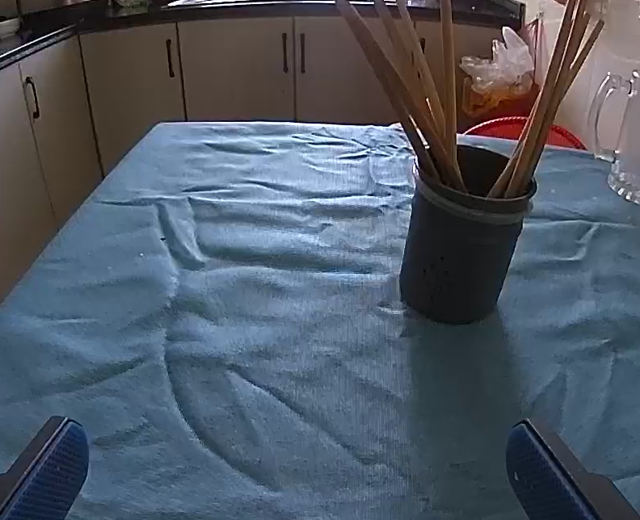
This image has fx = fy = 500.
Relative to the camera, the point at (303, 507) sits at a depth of 22.2 centimeters.
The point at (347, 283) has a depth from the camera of 36.8 centimeters.
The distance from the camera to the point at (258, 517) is 21.6 centimeters.
